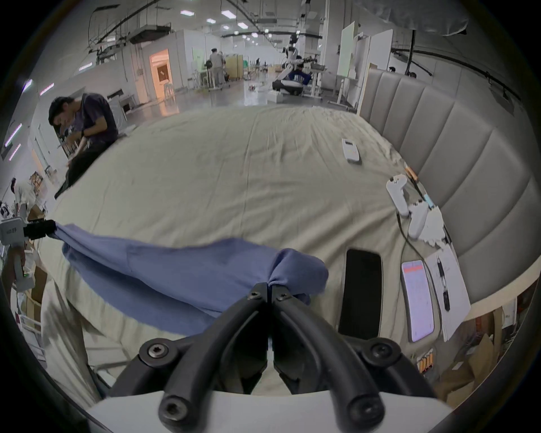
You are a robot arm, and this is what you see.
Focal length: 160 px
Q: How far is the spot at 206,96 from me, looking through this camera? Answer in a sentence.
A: The spot at 206,96 is at a depth of 3327 mm.
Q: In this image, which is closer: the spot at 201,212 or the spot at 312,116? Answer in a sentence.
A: Between the spot at 201,212 and the spot at 312,116, the one that comes first in depth is the spot at 201,212.
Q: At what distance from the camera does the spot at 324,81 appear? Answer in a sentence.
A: The spot at 324,81 sits 3573 mm from the camera.
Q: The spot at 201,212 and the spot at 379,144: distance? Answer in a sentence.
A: The actual distance between the spot at 201,212 and the spot at 379,144 is close to 709 mm.
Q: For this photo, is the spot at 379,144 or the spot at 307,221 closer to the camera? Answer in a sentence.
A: Comparing the spot at 379,144 with the spot at 307,221, the nearer to the camera is the spot at 307,221.
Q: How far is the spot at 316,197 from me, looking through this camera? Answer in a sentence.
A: Looking through the camera, the spot at 316,197 is about 341 mm away.
